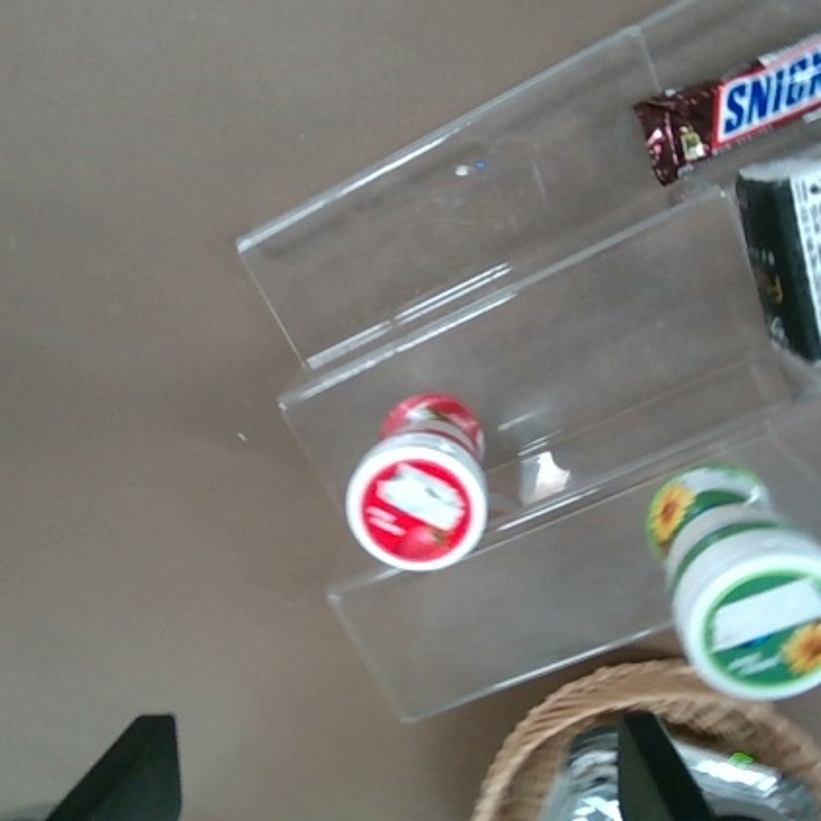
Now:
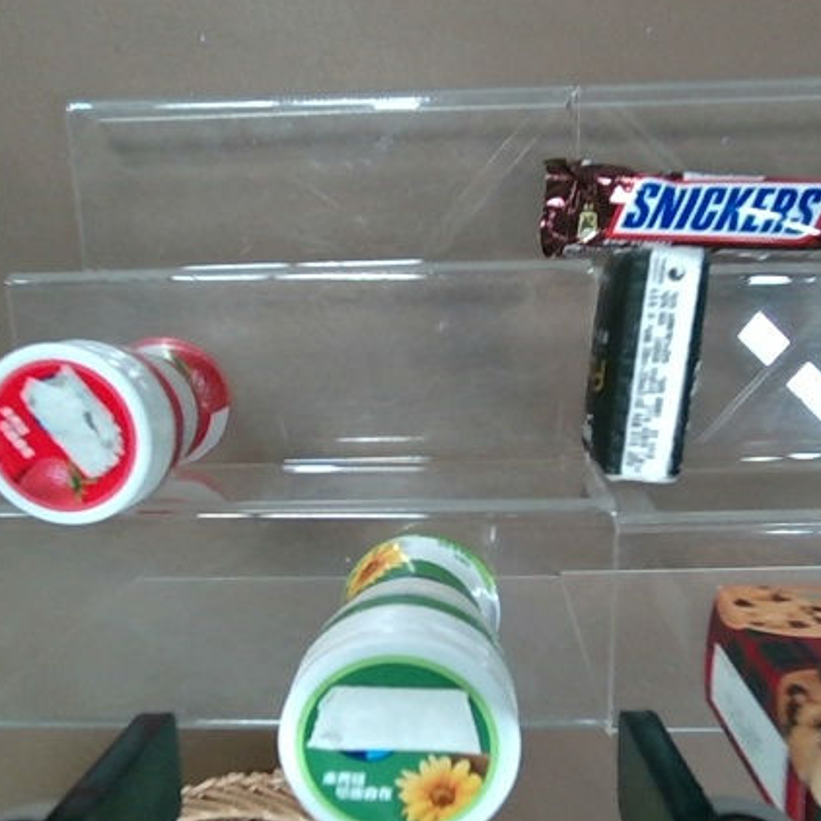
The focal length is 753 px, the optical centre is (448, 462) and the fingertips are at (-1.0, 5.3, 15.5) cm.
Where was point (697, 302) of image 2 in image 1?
out of view
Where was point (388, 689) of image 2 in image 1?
[754, 597]
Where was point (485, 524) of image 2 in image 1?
[732, 441]
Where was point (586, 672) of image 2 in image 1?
out of view
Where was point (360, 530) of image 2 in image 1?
[642, 483]
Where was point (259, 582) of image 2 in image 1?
[578, 550]
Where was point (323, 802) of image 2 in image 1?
[734, 681]
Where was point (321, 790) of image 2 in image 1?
[730, 674]
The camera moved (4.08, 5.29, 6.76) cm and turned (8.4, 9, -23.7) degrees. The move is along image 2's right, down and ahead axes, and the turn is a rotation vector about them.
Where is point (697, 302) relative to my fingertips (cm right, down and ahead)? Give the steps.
Same point in image 1: out of view, so can't triangulate
Depth by eye ≈ 23.5 cm
Right of the camera = (x − centre x) × depth / focal length = (697 − 448) × 23.5 / 753 = 7.8 cm
Down from the camera = (y − centre y) × depth / focal length = (302 − 462) × 23.5 / 753 = -5.0 cm
From the fingertips = (right, down, depth) − fingertips = (7.8, -5.0, 23.5) − (-1.0, 5.3, 15.5) = (8.8, -10.3, 8.0) cm
Between the fingers? no
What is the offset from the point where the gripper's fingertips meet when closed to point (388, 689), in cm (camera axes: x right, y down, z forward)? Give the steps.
Same point in image 1: (754, 597)
Lens distortion: small
Corrected for the turn = (754, 597) rotated by (-8.4, -9, 23.7) degrees = (536, 794)
Parallax in x = 536 − 388 = 148 px
Pixels from centre = 536 − 448 = 88 px
Depth = (focal length × move right − pixels from centre × move ahead) / parallax = (753 × 4.08 − 88 × 6.76) / 148 = (3072.24 − 594.88) / 148 = 2477.36 / 148 = 16.7 cm
Right of the camera = (x − centre x) × depth / focal length = (388 − 448) × 16.7 / 753 = -1.3 cm
Down from the camera = (y − centre y) × depth / focal length = (689 − 462) × 16.7 / 753 = 5.0 cm
From the fingertips = (right, down, depth) − fingertips = (-1.3, 5.0, 16.7) − (-1.0, 5.3, 15.5) = (-0.3, -0.3, 1.2) cm
Between the fingers? maybe
